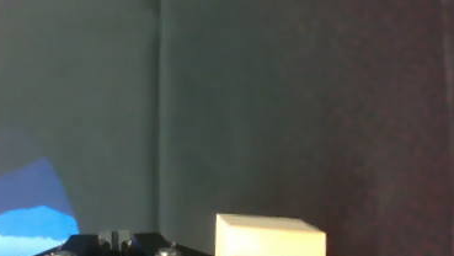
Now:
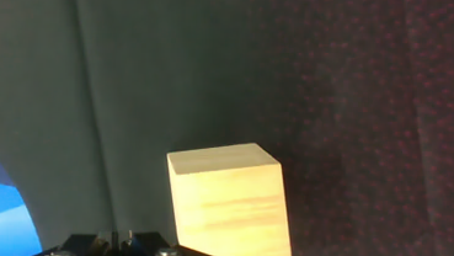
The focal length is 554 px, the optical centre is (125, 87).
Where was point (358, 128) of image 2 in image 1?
[398, 224]
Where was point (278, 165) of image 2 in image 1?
[323, 235]
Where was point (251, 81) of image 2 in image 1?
[303, 162]
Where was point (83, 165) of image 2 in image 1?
[138, 210]
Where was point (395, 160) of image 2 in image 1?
out of view
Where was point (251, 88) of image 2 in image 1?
[302, 167]
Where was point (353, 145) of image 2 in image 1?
[391, 239]
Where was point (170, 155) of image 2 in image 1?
[220, 215]
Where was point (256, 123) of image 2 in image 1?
[303, 201]
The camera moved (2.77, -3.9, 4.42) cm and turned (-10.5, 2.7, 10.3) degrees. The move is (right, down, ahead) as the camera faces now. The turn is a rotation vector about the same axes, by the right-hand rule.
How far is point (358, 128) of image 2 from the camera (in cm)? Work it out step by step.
In image 1: (398, 224)
Lens distortion: small
Without the rotation = (398, 224) rotated by (10.5, -2.7, -10.3) degrees = (372, 72)
Disparity in y = 72 - 128 = -56 px
Pixels from centre = 72 - 87 = -15 px
Depth = (focal length · move down - pixels from centre · move ahead) / disparity = (554 · (-3.9) - (-15) · 4.42) / (-56) = (-2160.6 - (-66.3)) / (-56) = -2094.3 / (-56) = 37.4 cm
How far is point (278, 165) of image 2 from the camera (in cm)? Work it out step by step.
In image 1: (323, 235)
Lens distortion: small
Without the rotation = (323, 235) rotated by (10.5, -2.7, -10.3) degrees = (303, 96)
Disparity in y = 96 - 165 = -69 px
Pixels from centre = 96 - 87 = 9 px
Depth = (focal length · move down - pixels from centre · move ahead) / disparity = (554 · (-3.9) - 9 · 4.42) / (-69) = (-2160.6 - 39.78) / (-69) = -2200.38 / (-69) = 31.9 cm
